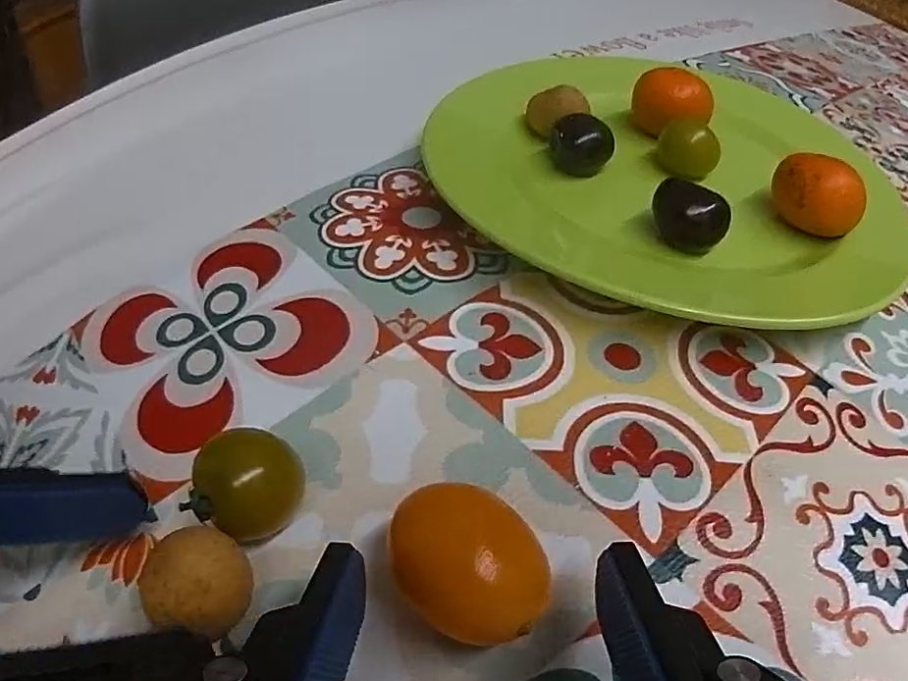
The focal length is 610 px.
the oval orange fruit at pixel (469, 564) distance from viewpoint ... 11.3 centimetres
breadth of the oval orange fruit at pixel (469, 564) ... 3.7 centimetres
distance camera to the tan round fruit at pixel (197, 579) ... 11.3 centimetres
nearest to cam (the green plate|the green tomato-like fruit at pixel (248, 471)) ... the green tomato-like fruit
